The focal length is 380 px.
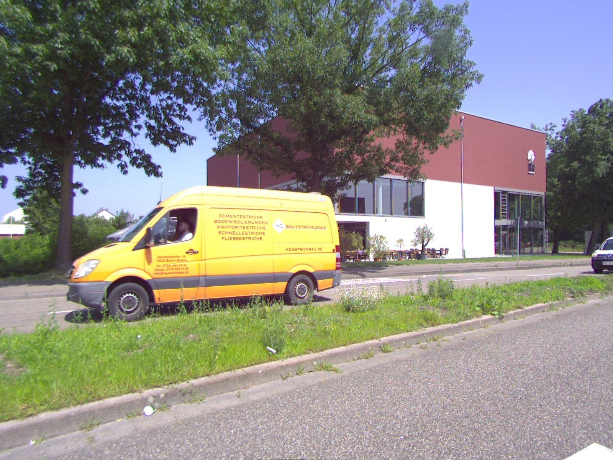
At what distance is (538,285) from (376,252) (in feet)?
61.3

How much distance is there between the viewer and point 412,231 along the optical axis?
31441 millimetres

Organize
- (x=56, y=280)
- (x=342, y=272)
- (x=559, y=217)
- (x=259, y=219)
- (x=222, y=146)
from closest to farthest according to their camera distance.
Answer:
(x=259, y=219)
(x=342, y=272)
(x=56, y=280)
(x=222, y=146)
(x=559, y=217)

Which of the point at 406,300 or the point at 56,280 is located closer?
the point at 406,300

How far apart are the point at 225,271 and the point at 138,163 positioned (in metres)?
9.69

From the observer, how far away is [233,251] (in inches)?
309

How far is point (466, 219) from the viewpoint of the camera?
39.6 m

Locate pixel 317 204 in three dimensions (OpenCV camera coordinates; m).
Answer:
(0.25, -0.58, 9.14)

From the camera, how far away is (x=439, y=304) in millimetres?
7009

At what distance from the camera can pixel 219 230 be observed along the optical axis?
31.2 feet

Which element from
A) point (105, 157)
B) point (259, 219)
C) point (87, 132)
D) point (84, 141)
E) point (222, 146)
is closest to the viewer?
point (259, 219)

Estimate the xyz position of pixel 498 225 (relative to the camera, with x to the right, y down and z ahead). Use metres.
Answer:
(21.21, -0.45, 42.53)

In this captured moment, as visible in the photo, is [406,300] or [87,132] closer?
[406,300]

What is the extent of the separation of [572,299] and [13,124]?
17121 millimetres

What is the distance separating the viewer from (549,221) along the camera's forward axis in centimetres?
5310

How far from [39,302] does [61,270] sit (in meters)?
5.89

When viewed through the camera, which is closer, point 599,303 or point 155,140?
point 599,303

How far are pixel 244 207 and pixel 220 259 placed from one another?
122 centimetres

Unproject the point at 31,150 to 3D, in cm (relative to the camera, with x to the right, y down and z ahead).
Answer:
(-1157, -322, 1550)

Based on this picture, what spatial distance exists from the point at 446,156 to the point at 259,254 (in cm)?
3439

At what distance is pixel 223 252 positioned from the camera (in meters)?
7.72

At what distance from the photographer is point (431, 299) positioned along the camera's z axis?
23.0 ft

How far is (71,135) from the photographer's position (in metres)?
14.1
